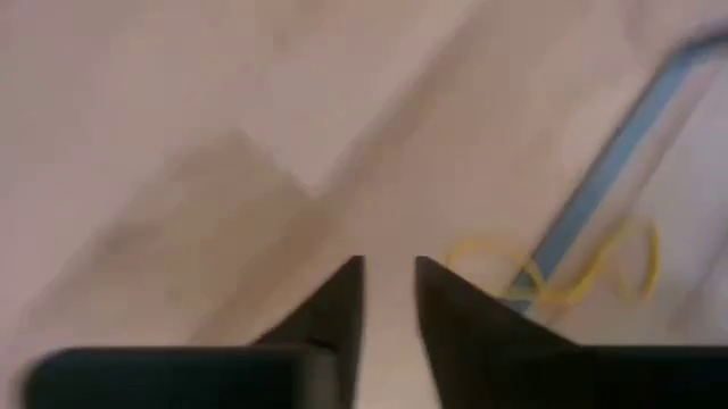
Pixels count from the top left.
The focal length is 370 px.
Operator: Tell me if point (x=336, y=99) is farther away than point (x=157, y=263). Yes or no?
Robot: Yes
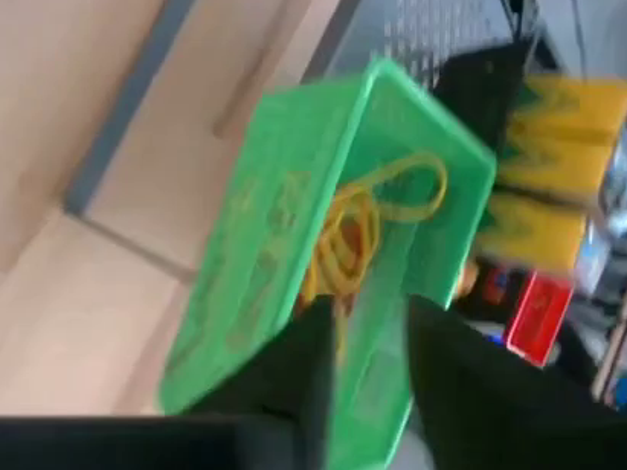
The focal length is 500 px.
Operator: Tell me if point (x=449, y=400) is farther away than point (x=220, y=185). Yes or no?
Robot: No
